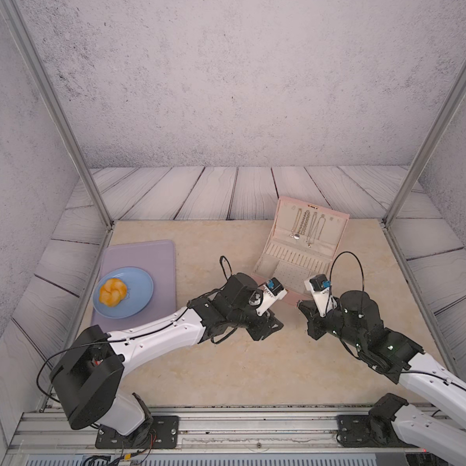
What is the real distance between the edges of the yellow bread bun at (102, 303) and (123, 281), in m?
0.092
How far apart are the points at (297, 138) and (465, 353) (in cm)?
82.9
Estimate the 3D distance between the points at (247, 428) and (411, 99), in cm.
105.0
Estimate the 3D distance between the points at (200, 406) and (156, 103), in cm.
89.2
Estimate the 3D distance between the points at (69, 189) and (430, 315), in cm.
129.5
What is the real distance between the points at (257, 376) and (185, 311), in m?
0.405
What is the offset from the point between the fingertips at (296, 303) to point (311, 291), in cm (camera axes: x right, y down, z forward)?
1.4, -4.6, -9.6
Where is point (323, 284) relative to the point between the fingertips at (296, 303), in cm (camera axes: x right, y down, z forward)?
3.4, -6.5, -11.8
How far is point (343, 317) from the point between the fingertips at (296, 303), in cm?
17.6
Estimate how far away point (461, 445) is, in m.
0.518
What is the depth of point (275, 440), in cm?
73.6
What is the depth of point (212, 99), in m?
0.903
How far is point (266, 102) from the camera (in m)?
0.906
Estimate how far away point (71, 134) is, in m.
0.961
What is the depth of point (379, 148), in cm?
101.9
